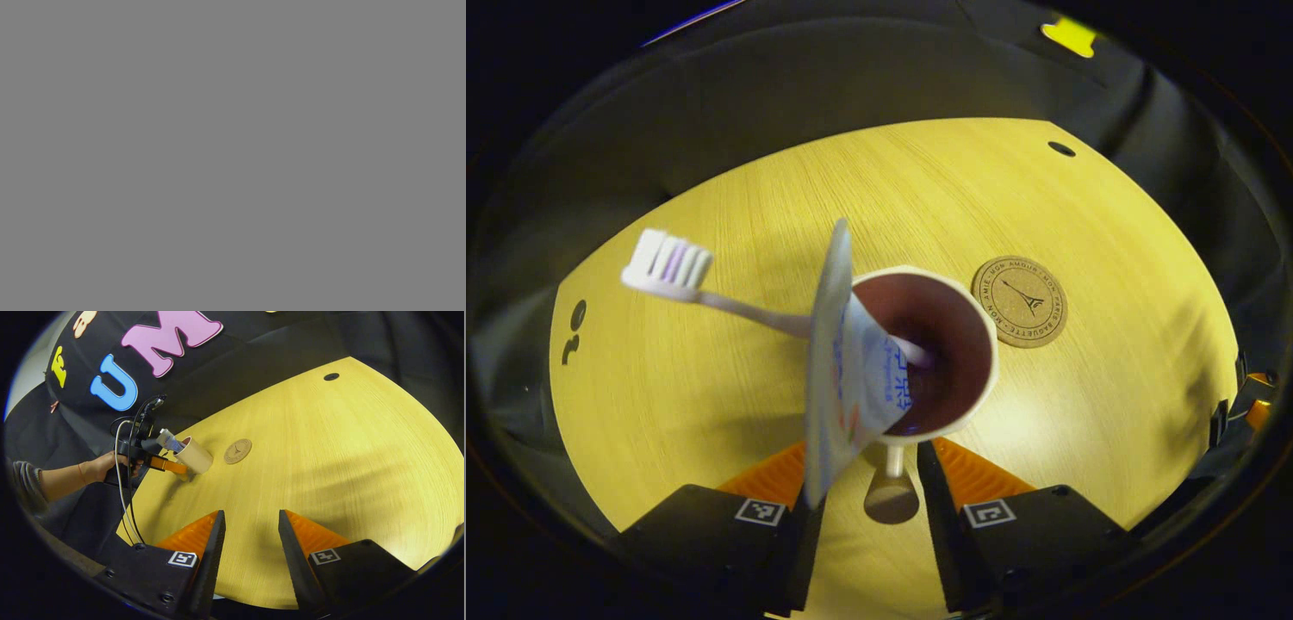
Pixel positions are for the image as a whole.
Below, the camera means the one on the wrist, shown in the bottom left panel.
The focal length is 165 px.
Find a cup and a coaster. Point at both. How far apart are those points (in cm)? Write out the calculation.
Cup: pixel (195, 456), depth ≈ 43.8 cm
Coaster: pixel (238, 450), depth ≈ 42.9 cm
Offset in the image plane ≈ 12.0 cm
Depth offset = 43.8 − 42.9 = 0.9 cm
Distance = √(offset in the image plane² + depth offset²) = √(12.0² + 0.9²) = 12.0 cm
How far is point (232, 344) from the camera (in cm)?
51.2
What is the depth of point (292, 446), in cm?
32.5
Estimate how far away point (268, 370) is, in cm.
60.0
